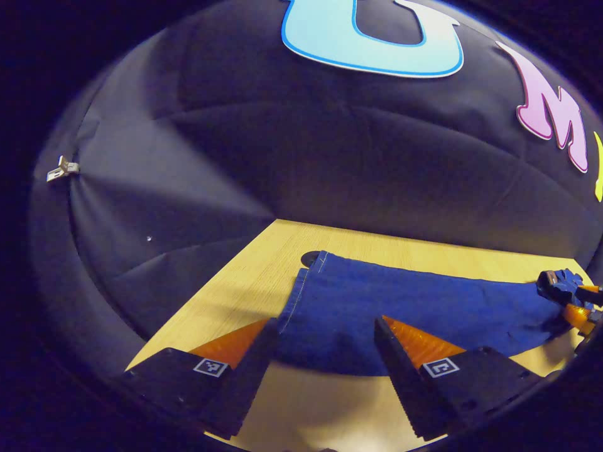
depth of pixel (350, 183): 361 mm
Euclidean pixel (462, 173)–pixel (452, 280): 218 mm
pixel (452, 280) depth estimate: 266 mm
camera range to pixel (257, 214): 500 mm
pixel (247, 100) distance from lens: 280 mm
